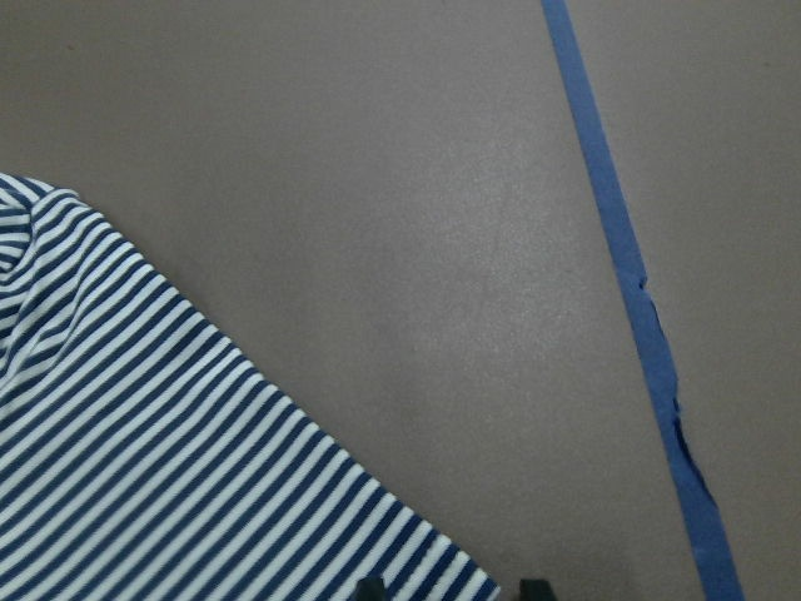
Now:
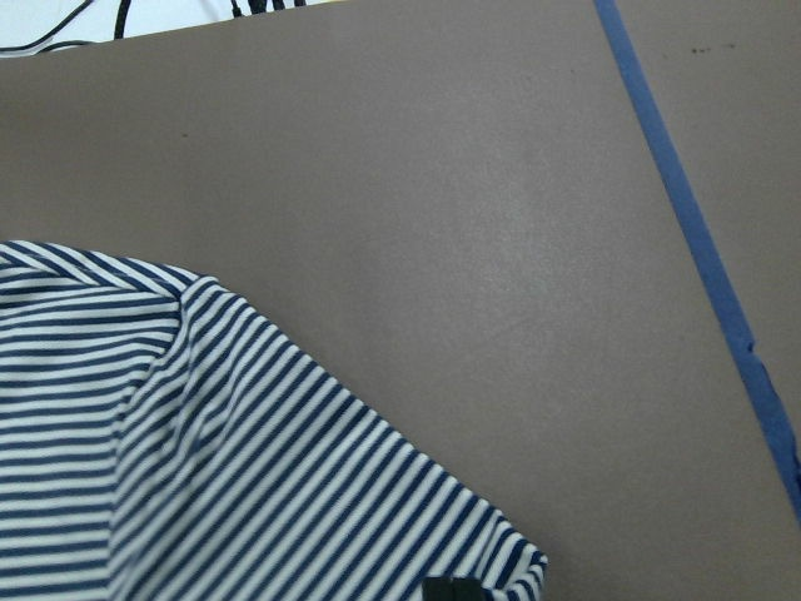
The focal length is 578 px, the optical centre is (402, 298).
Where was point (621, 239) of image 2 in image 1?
[518, 168]
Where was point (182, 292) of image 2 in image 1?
[33, 204]
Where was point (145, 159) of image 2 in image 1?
[22, 68]
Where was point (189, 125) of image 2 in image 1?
[74, 35]
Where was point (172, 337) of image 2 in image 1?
[20, 252]
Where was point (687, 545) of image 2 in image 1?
[548, 488]
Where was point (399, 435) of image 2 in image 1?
[251, 364]
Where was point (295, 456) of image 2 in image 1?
[135, 381]
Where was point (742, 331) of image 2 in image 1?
[635, 266]
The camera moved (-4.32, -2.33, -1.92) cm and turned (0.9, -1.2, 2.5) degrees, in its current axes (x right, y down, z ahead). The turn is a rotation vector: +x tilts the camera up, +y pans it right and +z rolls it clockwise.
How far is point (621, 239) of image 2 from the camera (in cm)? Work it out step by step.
Match in image 1: (518, 168)
Lens distortion: small
With the camera's turn undone = (518, 168) rotated by (-0.9, 1.2, -2.5) degrees = (525, 172)
Disparity in x = 525 - 621 = -96 px
Pixels from centre = 525 - 402 = 123 px
Depth = (focal length · move right - pixels from centre · move ahead) / disparity = (578 · (-4.32) - 123 · (-1.92)) / (-96) = (-2496.96 - (-236.16)) / (-96) = -2260.8 / (-96) = 23.6 cm
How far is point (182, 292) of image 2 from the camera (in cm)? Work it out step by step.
Match in image 1: (33, 204)
Lens distortion: small
With the camera's turn undone = (33, 204) rotated by (-0.9, 1.2, -2.5) degrees = (47, 230)
Disparity in x = 47 - 182 = -135 px
Pixels from centre = 47 - 402 = -355 px
Depth = (focal length · move right - pixels from centre · move ahead) / disparity = (578 · (-4.32) - (-355) · (-1.92)) / (-135) = (-2496.96 - 681.6) / (-135) = -3178.56 / (-135) = 23.5 cm
